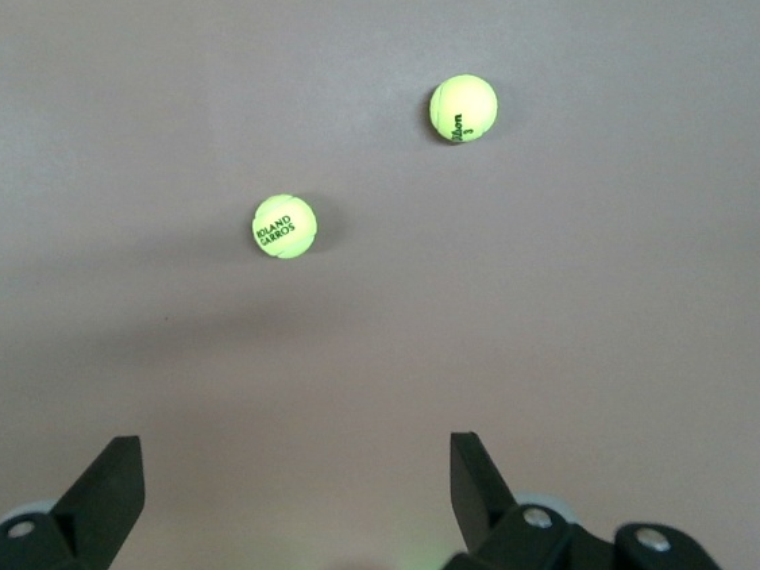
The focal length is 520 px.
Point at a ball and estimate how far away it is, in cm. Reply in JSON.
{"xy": [465, 101], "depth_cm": 51.8}
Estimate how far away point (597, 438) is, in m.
0.654
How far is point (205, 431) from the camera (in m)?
0.650
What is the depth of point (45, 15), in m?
0.554
